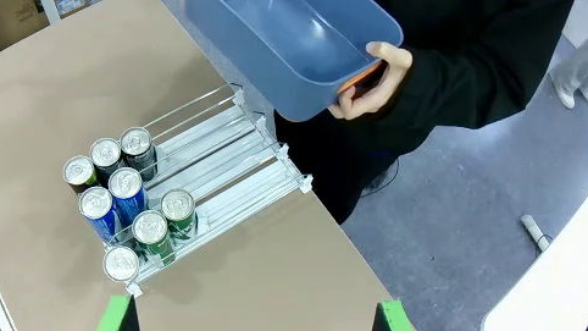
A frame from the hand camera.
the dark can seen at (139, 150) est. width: 52mm
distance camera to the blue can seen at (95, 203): 629mm
